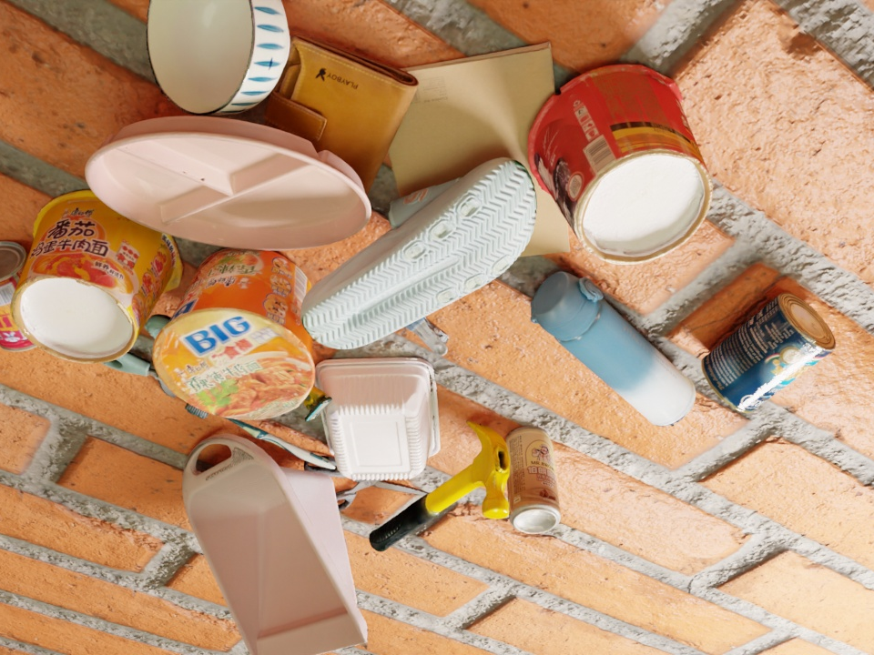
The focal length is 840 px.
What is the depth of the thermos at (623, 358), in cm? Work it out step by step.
Edges: (542, 282), (691, 409)
Real span across the view ≈ 20.1 cm
Span in pixels = √((691 - 542)² + (409 - 282)²) = 196 px
Depth = focal length · real span / span in pixels = 840 · 20.1 / 196 = 86.1 cm
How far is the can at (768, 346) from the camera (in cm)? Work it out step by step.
Edges: (715, 392), (817, 314)
Real span across the view ≈ 13.1 cm
Span in pixels = √((817 - 715)² + (392 - 314)²) = 128 px
Depth = focal length · real span / span in pixels = 840 · 13.1 / 128 = 86.0 cm
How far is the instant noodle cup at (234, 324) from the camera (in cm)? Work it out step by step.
Edges: (232, 249), (232, 419)
Real span across the view ≈ 16.6 cm
Span in pixels = 419 - 249 = 170 px
Depth = focal length · real span / span in pixels = 840 · 16.6 / 170 = 82.0 cm
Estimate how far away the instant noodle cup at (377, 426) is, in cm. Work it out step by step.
Edges: (321, 415), (438, 415)
Real span across the view ≈ 13.4 cm
Span in pixels = 438 - 321 = 117 px
Depth = focal length · real span / span in pixels = 840 · 13.4 / 117 = 96.2 cm
